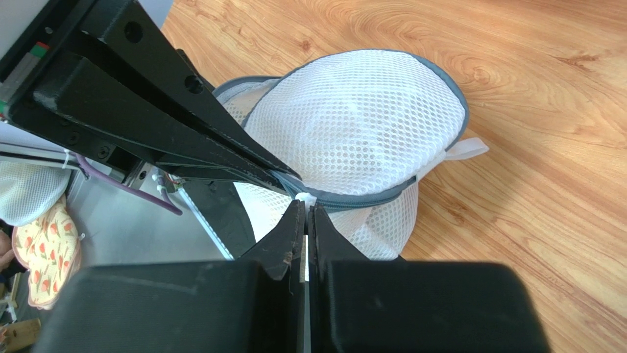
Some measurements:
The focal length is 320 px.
- Which of the surface at (407,290) and the bag at (361,125) is the camera farther from?
- the bag at (361,125)
- What's the depth of the surface at (263,101) in this frame in mm?
- 216 mm
- does the surface at (399,81) sit further than 350 mm away from the lens
Answer yes or no.
- no
- Estimate the camera's range to the surface at (584,155). I need it in mm.
- 222 mm
- Tell me the distance between the camera and the surface at (95,120). I need it in mm.
- 117 mm
- Which is farther from the spot the photo was taken from, the surface at (428,38) or the surface at (141,177)?
- the surface at (428,38)
